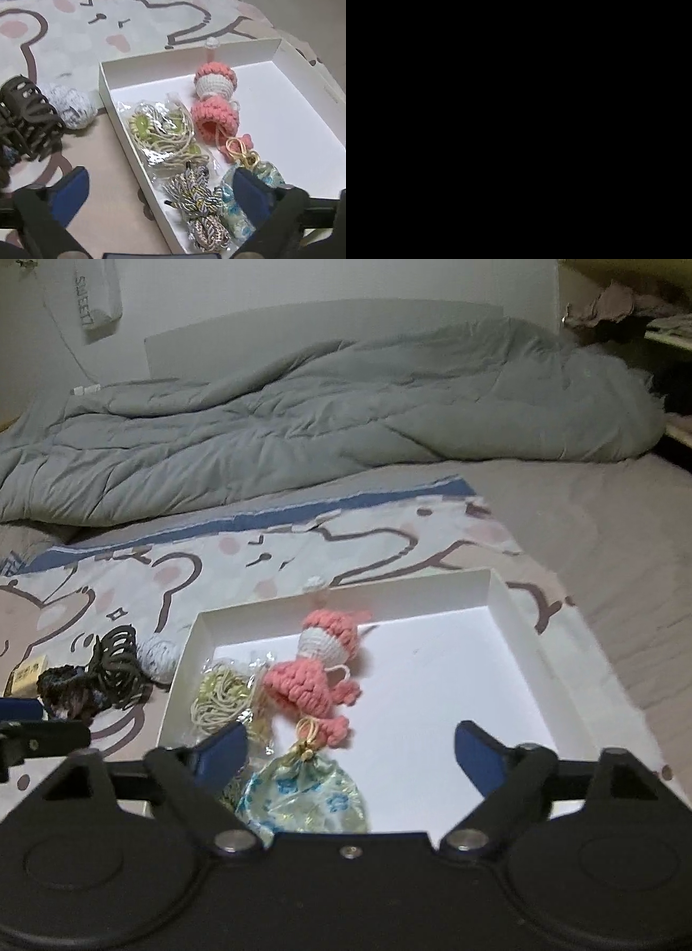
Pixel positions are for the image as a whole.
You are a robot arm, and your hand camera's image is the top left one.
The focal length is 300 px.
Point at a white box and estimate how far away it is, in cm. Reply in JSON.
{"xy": [317, 103], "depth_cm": 42.7}
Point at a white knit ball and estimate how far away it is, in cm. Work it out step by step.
Location: (72, 105)
Endpoints: (60, 84), (88, 126)
Size in the image = sqrt((88 - 60)^2 + (126 - 84)^2) = 50 px
True size: about 5.6 cm
Depth = focal length * true size / size in the image = 300 * 5.6 / 50 = 33.6 cm
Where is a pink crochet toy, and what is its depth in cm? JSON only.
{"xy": [213, 107], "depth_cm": 32.2}
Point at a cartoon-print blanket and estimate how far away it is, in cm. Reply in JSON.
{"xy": [10, 35], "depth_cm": 40.0}
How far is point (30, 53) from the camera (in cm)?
38.9
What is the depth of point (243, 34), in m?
0.522
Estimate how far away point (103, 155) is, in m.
0.315
